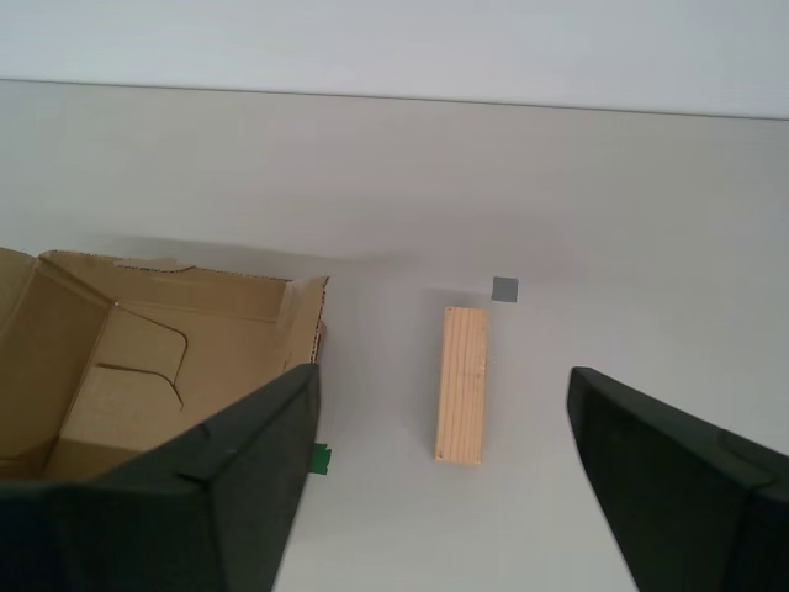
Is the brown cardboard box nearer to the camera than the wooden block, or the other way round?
the wooden block
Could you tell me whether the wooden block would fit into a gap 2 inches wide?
yes
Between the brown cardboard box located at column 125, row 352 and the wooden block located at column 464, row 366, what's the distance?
13 inches
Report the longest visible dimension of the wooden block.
5 inches
